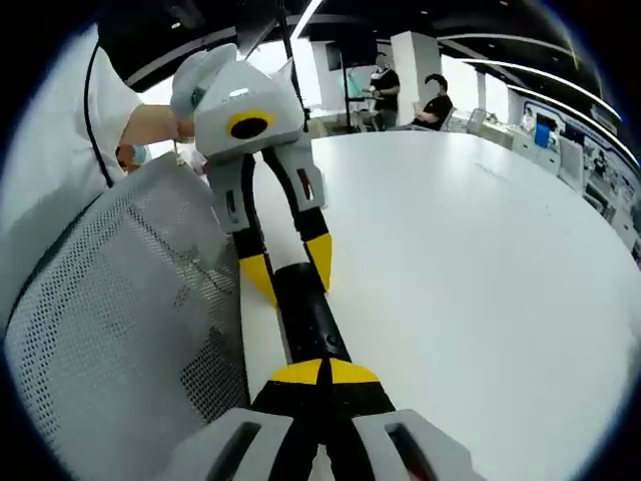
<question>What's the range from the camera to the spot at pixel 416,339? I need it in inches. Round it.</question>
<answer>6 in.</answer>
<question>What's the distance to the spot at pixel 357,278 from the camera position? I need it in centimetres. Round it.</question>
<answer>20 cm.</answer>
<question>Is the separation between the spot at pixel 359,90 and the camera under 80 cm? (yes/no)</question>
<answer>No.</answer>
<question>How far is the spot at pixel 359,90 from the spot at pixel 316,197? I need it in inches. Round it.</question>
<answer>76 in.</answer>
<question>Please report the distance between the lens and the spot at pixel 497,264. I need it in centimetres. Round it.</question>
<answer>18 cm.</answer>
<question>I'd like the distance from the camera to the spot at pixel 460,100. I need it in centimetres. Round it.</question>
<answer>294 cm.</answer>
